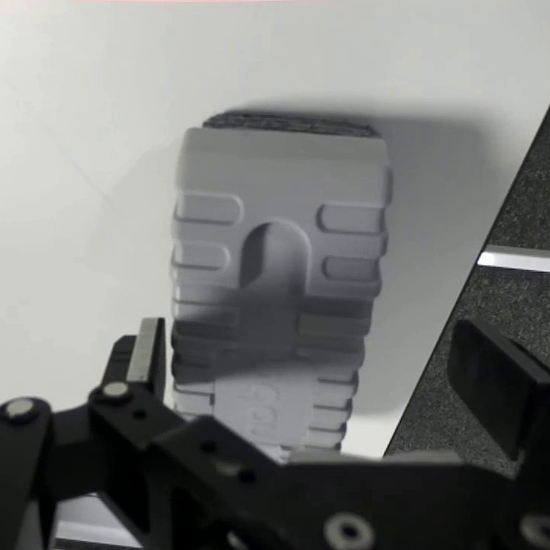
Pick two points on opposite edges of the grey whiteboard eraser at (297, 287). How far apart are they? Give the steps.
Real span ≈ 5.5 cm
Edge pixels: (170, 275), (378, 295)
Apparent span = √((378 - 170)² + (295 - 275)²) = 209 px
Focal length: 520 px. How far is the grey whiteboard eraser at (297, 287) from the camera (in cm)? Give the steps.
Depth = focal length · real span / apparent span = 520 · 5.5 / 209 = 13.7 cm
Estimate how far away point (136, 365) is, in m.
0.131
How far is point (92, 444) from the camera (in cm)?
10.7
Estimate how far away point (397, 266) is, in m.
0.188
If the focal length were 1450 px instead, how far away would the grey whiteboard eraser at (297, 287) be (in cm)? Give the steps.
Depth = focal length · real span / apparent span = 1450 · 5.5 / 209 = 38.2 cm
